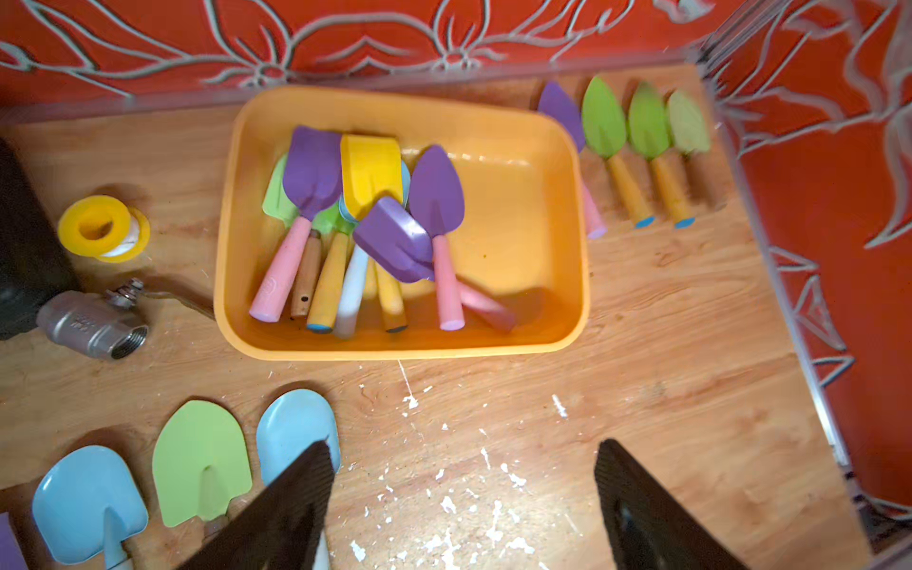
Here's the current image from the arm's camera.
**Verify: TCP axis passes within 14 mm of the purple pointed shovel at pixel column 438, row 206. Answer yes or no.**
No.

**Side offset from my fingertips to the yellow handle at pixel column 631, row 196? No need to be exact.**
Right: 229 mm.

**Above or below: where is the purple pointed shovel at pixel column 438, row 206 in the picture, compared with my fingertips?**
Above.

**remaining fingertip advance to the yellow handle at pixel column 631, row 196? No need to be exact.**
365 mm.

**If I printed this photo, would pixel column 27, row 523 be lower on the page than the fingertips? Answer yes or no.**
Yes.

